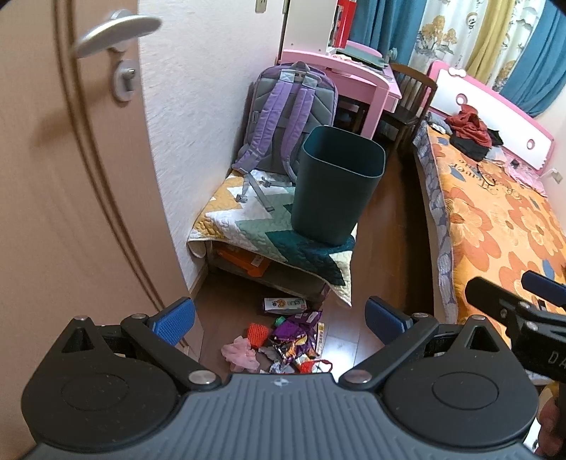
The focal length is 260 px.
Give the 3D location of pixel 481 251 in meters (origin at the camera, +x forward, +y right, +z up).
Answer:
(0.877, 0.847, -0.064)

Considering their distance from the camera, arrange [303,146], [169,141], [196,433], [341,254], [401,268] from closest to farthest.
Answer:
[196,433], [169,141], [303,146], [341,254], [401,268]

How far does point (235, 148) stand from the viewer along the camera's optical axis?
955 mm

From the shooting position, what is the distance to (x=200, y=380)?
5.8 centimetres

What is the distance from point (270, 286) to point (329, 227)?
0.40m

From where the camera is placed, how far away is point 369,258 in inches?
50.60

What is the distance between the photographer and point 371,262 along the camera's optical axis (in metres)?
1.27

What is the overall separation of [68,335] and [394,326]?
130 mm

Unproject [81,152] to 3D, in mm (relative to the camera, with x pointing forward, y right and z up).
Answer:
(205, -204, 85)

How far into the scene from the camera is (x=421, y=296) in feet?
3.87

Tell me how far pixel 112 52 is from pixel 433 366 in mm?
337

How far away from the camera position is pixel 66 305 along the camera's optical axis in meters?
0.21

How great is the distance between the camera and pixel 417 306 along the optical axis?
113.9 centimetres

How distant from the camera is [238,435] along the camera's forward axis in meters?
0.04

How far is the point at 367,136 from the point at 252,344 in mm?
1010

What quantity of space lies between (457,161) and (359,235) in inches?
33.13

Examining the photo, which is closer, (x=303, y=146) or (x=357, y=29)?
(x=303, y=146)

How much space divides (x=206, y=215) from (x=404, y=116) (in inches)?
62.17

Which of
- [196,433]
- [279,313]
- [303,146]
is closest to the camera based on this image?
[196,433]

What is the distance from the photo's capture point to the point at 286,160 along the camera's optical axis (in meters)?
0.94

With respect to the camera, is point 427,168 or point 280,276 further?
point 427,168

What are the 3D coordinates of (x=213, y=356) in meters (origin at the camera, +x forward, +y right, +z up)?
(0.897, -0.249, -0.451)

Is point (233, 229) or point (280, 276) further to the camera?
point (280, 276)
